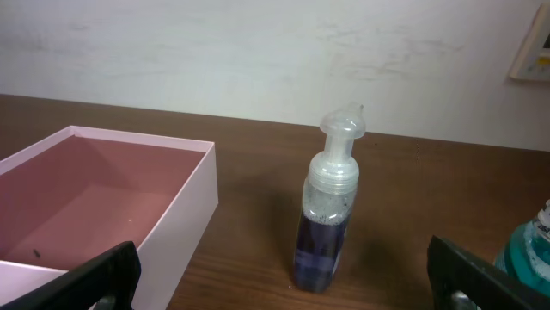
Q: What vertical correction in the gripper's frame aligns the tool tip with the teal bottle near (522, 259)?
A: You'd move 48 mm down.
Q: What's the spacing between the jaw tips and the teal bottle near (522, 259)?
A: Distance is 157 mm.
